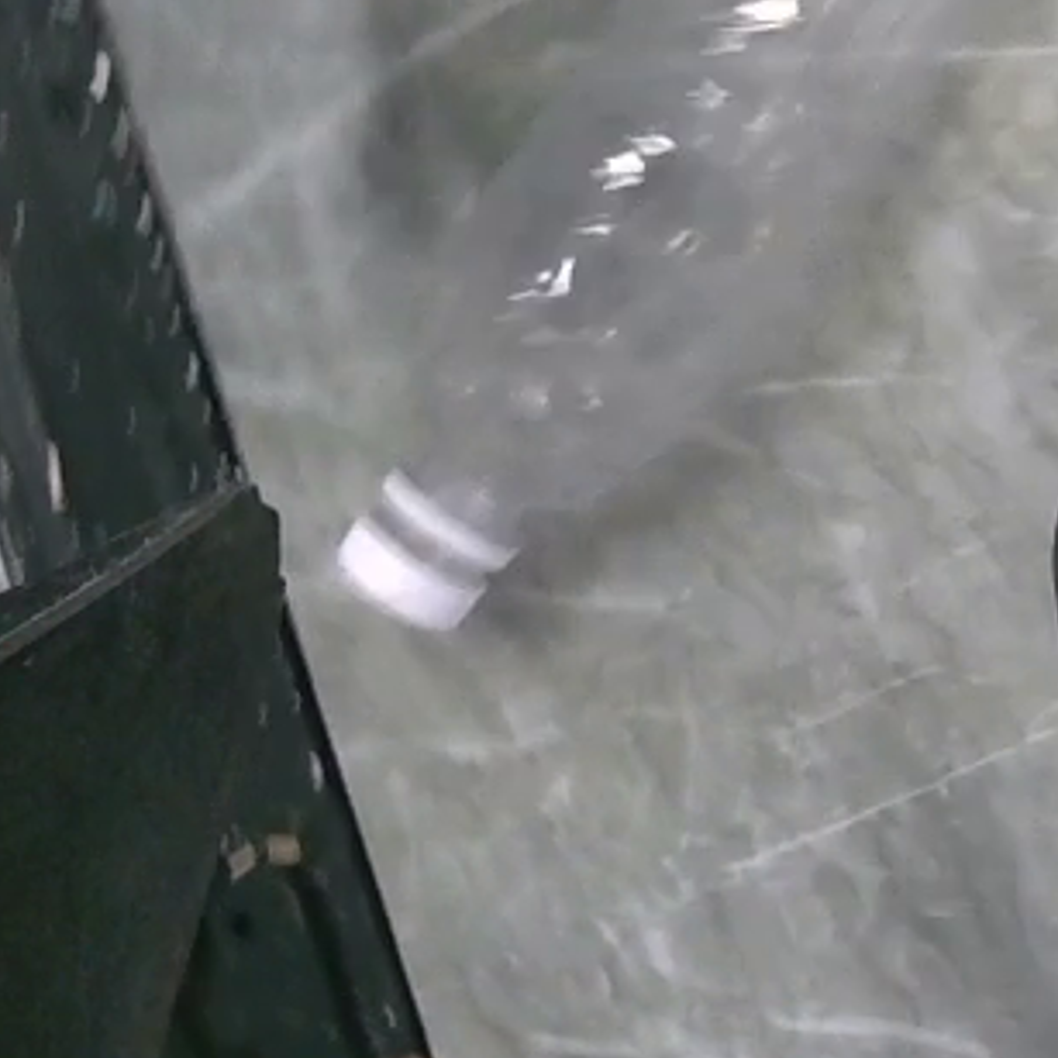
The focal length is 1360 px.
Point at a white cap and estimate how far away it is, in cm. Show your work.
Location: (391, 580)
Edges: (339, 546), (467, 613)
Apparent size = √((467 − 339)² + (613 − 546)²) = 144 px
Real size ≈ 3.1 cm
Distance from the camera = focal length × real size ÷ apparent size = 1360 × 3.1 ÷ 144 = 29.3 cm
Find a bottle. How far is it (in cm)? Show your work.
Location: (635, 263)
Edges: (550, 108), (817, 284)
Apparent size = √((817 − 550)² + (284 − 108)²) = 320 px
Real size ≈ 7.7 cm
Distance from the camera = focal length × real size ÷ apparent size = 1360 × 7.7 ÷ 320 = 32.7 cm
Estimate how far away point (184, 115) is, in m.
0.337
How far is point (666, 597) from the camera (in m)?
0.308
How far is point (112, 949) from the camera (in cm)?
10.9
